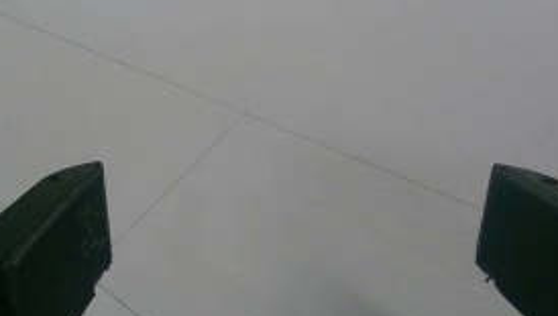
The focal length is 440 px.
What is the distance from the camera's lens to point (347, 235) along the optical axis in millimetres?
153

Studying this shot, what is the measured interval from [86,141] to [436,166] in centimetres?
14.8

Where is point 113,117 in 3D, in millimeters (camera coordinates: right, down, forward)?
(-78, -19, 203)

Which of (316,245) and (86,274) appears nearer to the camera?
(86,274)

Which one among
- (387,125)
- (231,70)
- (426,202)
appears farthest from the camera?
(231,70)

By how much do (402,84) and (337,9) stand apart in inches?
2.79

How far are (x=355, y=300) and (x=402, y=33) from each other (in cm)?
14.7

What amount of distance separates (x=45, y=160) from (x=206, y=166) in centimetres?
7.4

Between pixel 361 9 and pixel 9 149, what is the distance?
0.635 feet

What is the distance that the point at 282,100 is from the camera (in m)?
0.201

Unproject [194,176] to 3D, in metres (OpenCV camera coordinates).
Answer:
(-0.034, 0.007, 0.175)

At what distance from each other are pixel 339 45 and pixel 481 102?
73 mm

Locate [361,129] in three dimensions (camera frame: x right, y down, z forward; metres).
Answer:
(0.034, -0.012, 0.186)

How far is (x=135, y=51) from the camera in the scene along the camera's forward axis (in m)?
0.237

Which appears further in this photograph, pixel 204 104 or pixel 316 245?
pixel 204 104

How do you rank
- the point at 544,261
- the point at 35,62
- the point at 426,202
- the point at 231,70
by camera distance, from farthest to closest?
1. the point at 35,62
2. the point at 231,70
3. the point at 426,202
4. the point at 544,261

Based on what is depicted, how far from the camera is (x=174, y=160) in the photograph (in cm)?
18.2

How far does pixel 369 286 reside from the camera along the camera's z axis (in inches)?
5.52

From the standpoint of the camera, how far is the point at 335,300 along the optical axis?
0.138m

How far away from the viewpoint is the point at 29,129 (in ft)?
0.663

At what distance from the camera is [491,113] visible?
18.8 centimetres

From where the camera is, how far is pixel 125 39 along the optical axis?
246 mm

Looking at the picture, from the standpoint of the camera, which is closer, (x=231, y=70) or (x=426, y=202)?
(x=426, y=202)
